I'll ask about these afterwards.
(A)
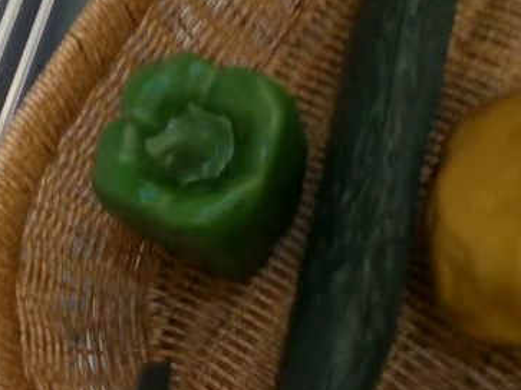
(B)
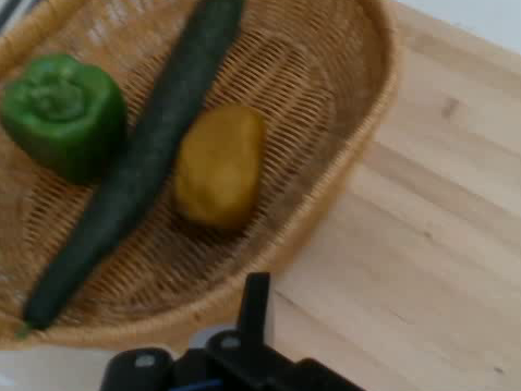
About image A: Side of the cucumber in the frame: right.
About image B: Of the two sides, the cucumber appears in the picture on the left.
